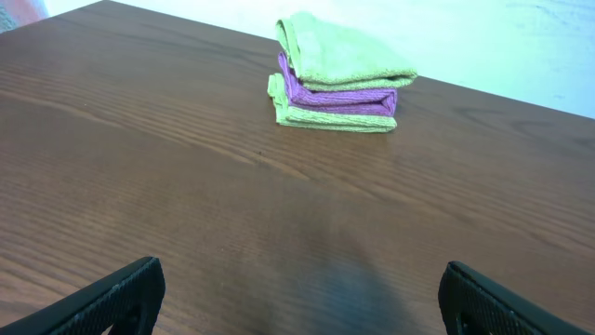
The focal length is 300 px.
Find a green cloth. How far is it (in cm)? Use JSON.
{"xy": [341, 60], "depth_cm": 35.2}
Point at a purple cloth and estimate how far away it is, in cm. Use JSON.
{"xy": [373, 101], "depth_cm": 37.7}
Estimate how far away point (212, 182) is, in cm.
30.3
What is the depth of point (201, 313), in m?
0.213
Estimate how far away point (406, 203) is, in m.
0.322
